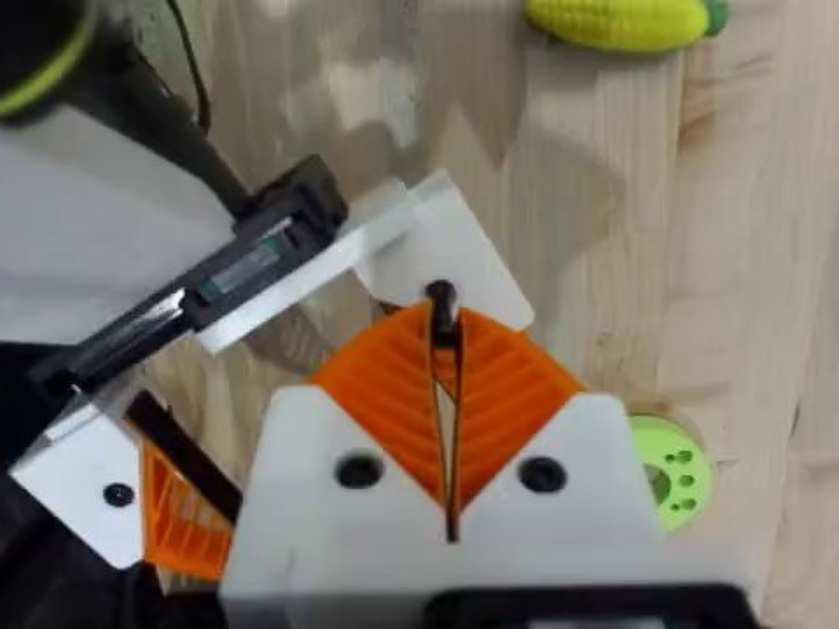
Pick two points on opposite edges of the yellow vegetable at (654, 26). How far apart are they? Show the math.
Actual size ≈ 8.8 cm
Edge pixels: (537, 26), (722, 26)
Size in pixels = 722 - 537 = 185 px
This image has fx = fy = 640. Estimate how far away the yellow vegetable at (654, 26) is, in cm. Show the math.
Depth = focal length * actual size / size in pixels = 640 * 8.8 / 185 = 30.4 cm
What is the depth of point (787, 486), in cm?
43.6
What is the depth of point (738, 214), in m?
0.365
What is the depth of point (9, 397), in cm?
145.9
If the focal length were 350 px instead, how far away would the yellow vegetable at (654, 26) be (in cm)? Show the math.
Depth = focal length * actual size / size in pixels = 350 * 8.8 / 185 = 16.6 cm
